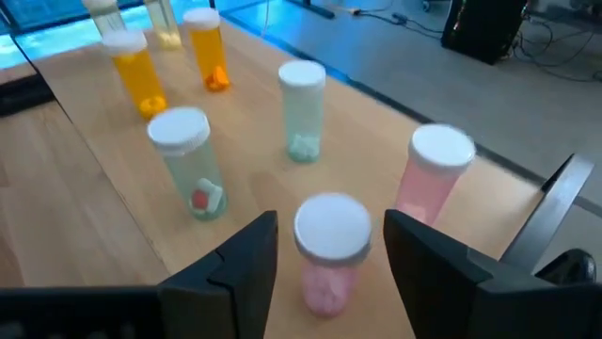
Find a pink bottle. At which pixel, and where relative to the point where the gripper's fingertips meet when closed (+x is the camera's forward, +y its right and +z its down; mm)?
(328, 250), offset (-13, -4, 7)

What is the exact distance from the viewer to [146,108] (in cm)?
23.2

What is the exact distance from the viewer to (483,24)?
2206mm

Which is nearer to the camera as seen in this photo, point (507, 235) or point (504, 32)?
point (507, 235)

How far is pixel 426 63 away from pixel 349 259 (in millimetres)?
2497

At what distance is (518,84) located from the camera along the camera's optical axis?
2.101 meters

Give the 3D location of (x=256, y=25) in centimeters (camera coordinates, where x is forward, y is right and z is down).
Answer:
(270.2, -45.2, -128.3)

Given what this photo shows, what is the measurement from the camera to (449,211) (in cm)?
18.3

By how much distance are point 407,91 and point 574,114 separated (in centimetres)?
102.3

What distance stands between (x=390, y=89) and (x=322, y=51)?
0.697m

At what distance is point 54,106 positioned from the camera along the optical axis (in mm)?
497

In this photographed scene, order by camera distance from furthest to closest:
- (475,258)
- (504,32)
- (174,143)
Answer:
(504,32) → (174,143) → (475,258)

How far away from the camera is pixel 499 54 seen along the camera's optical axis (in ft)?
7.396

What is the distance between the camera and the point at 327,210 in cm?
10.6

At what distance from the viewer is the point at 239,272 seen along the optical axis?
63mm

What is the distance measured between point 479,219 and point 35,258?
0.414 m

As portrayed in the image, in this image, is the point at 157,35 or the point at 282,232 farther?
the point at 157,35

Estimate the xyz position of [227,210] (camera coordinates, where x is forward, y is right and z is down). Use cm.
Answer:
(18.2, -4.8, 2.4)
